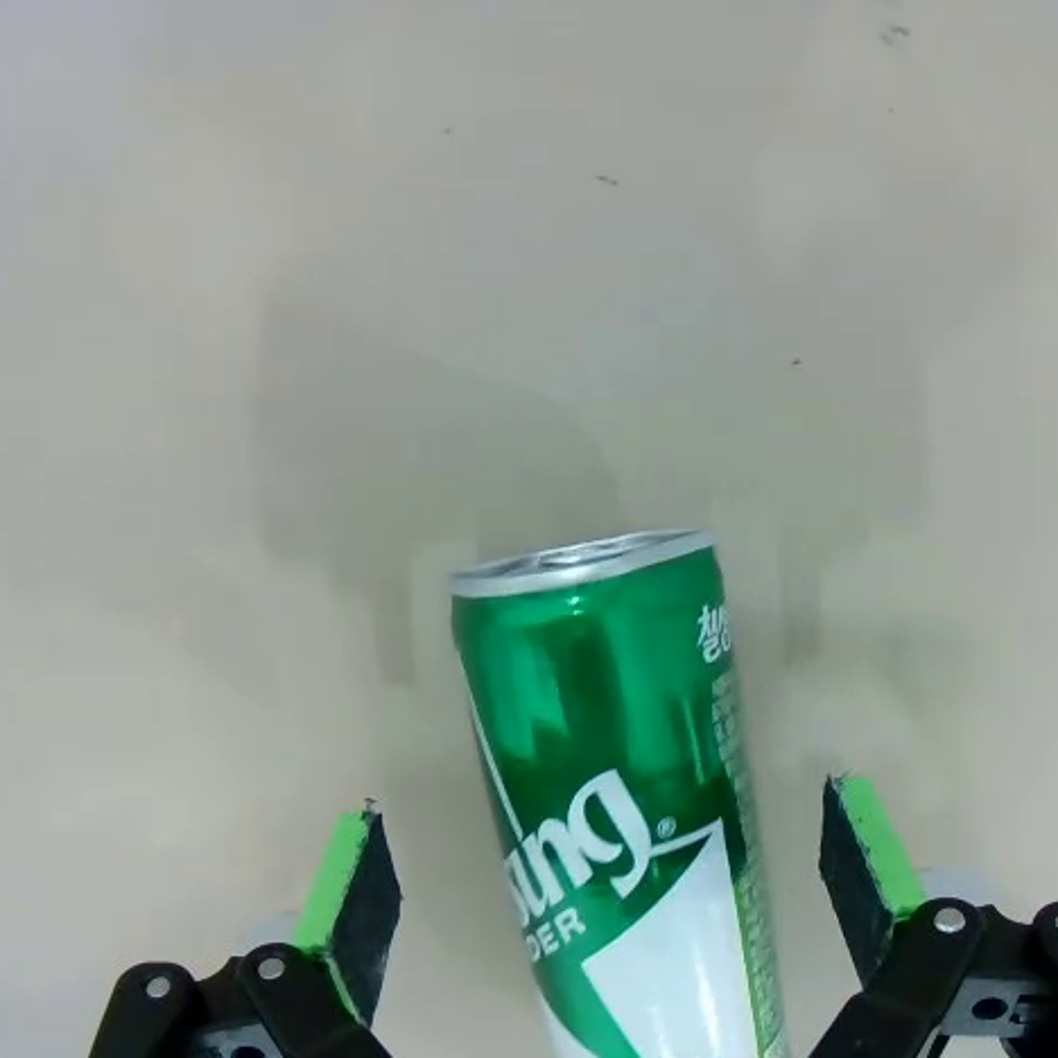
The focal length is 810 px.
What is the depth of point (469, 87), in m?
0.170
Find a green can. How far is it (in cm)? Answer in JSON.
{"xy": [593, 645], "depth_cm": 12.8}
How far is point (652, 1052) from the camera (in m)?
0.137
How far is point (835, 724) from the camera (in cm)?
18.6
